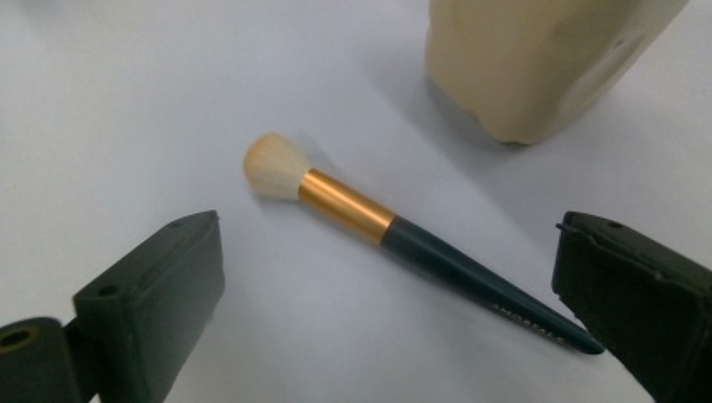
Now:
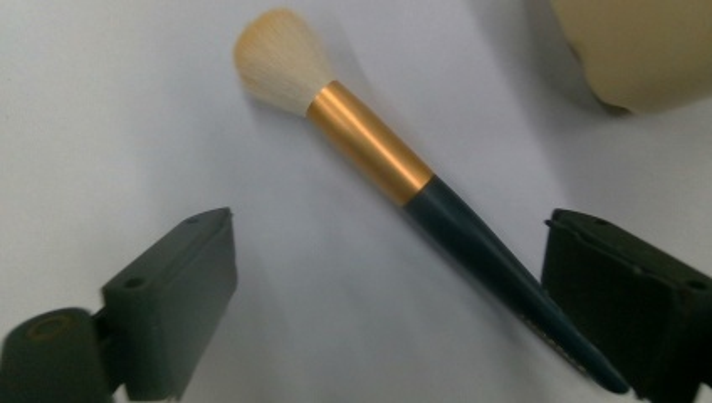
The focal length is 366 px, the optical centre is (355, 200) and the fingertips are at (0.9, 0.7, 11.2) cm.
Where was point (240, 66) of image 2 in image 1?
[248, 172]
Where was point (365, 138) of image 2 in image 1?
[341, 201]
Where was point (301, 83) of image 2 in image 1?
[290, 174]
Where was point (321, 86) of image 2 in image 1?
[304, 173]
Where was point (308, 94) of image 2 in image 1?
[296, 181]
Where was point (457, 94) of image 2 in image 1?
[402, 162]
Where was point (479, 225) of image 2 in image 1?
[447, 248]
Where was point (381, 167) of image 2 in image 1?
[357, 219]
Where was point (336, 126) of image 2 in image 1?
[320, 198]
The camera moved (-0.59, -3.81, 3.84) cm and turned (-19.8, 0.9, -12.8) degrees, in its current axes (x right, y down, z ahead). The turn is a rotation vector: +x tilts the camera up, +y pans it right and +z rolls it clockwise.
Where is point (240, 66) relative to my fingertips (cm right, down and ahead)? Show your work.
In image 1: (248, 172)
Lens distortion: small
Corrected for the turn = (248, 172) rotated by (19.8, -0.9, 12.8) degrees = (255, 9)
Disparity in y = 9 - 66 = -57 px
Pixels from centre = 9 - 200 = -191 px
Depth = (focal length × move down - pixels from centre × move ahead) / disparity = (366 × (-3.81) - (-191) × 3.84) / (-57) = (-1394.46 - (-733.44)) / (-57) = -661.02 / (-57) = 11.6 cm
Right of the camera = (x - centre x) × depth / focal length = (240 - 355) × 11.6 / 366 = -3.6 cm
Down from the camera = (y - centre y) × depth / focal length = (66 - 200) × 11.6 / 366 = -4.2 cm
From the fingertips = (right, down, depth) - fingertips = (-3.6, -4.2, 11.6) - (0.9, 0.7, 11.2) = (-4.5, -4.9, 0.4) cm
Is that point where the fingertips would close? no
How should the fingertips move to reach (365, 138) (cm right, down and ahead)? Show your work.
In image 1: (341, 201)
Lens distortion: small
Corrected for the turn = (341, 201) rotated by (19.8, -0.9, 12.8) degrees = (349, 66)
Disparity in y = 66 - 138 = -72 px
Pixels from centre = 66 - 200 = -134 px
Depth = (focal length × move down - pixels from centre × move ahead) / disparity = (366 × (-3.81) - (-134) × 3.84) / (-72) = (-1394.46 - (-514.56)) / (-72) = -879.9 / (-72) = 12.2 cm
Right of the camera = (x - centre x) × depth / focal length = (365 - 355) × 12.2 / 366 = 0.3 cm
Down from the camera = (y - centre y) × depth / focal length = (138 - 200) × 12.2 / 366 = -2.1 cm
From the fingertips = (right, down, depth) - fingertips = (0.3, -2.1, 12.2) - (0.9, 0.7, 11.2) = (-0.6, -2.8, 1.0) cm
Is that point where the fingertips would close? no
